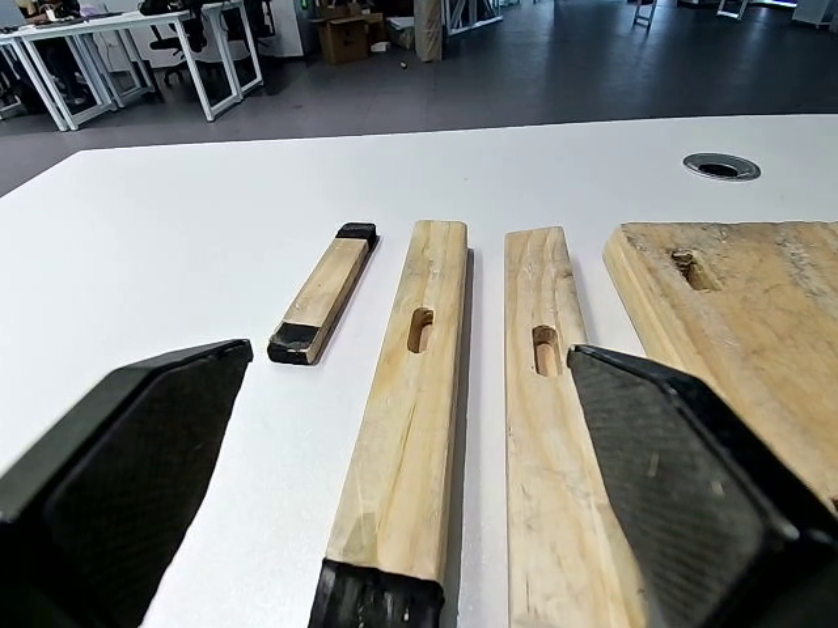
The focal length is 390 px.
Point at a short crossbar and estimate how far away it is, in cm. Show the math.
Position in the image: (325, 289)
Opposite edges: (305, 282), (346, 305)
Span in pixels = √((346 - 305)² + (305 - 282)²) = 47 px
Real span ≈ 2.8 cm
Depth = focal length · real span / span in pixels = 390 · 2.8 / 47 = 23.2 cm
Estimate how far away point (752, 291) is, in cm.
18.6
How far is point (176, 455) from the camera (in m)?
0.07
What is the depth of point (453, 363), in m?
0.17
